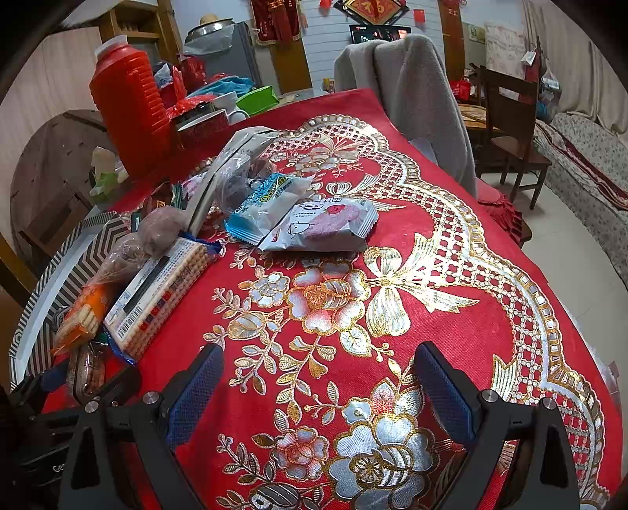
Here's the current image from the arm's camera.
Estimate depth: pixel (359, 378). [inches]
I'd estimate 4 in.
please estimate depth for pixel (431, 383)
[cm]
The depth is 9 cm.
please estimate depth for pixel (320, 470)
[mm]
It's roughly 86 mm from the lens.
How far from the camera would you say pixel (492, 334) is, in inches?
It's about 4 in away.
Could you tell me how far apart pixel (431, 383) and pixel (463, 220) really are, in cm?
It comes to 14 cm.
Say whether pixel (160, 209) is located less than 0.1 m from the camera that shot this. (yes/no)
No
